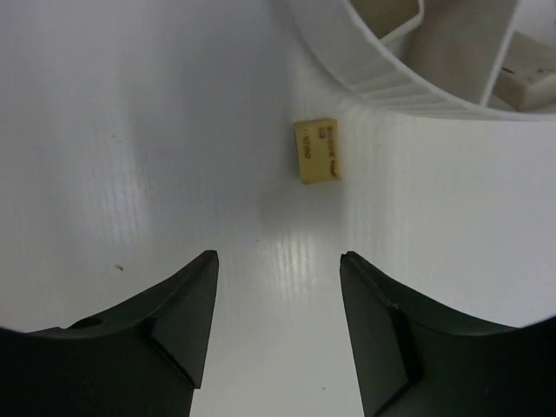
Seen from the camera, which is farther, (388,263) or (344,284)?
(388,263)

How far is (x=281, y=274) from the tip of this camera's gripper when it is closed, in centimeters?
6.3

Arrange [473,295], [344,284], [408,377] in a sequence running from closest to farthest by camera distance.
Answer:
1. [408,377]
2. [344,284]
3. [473,295]

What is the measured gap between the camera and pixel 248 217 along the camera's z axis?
19.9cm

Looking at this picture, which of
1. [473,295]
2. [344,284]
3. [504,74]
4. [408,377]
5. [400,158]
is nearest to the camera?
[408,377]

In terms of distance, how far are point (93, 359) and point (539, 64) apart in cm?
20.7

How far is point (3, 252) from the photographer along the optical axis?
0.195 meters

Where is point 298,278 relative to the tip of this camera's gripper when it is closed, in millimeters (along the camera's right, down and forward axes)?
(11, 19, 62)

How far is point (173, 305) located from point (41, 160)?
148 mm

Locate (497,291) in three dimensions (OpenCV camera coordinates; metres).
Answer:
(0.140, 0.052, 0.223)

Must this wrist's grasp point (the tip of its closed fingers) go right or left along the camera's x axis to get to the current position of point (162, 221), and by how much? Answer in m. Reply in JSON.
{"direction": "left", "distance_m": 0.067}

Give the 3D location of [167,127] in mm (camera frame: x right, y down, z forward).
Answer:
(-63, -46, 184)

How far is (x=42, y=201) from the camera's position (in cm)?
18.9

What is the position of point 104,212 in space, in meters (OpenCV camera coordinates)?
(-0.102, 0.000, 0.193)

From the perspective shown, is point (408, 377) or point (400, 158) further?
point (400, 158)

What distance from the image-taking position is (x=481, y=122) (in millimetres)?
194

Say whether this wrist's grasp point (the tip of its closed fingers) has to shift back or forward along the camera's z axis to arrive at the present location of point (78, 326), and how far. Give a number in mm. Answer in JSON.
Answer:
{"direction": "back", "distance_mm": 72}

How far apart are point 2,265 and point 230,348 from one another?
0.472 ft

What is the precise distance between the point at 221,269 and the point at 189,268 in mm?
84

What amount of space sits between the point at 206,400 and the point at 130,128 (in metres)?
0.182

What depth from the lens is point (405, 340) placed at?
2.94 inches

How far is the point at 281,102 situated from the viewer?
0.184m

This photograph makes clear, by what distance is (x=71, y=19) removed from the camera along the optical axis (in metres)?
0.168

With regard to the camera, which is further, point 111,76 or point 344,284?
point 111,76

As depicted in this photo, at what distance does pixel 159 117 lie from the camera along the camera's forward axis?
18.2cm

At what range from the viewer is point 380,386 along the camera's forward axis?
0.305ft

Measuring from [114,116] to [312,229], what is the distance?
12.5cm
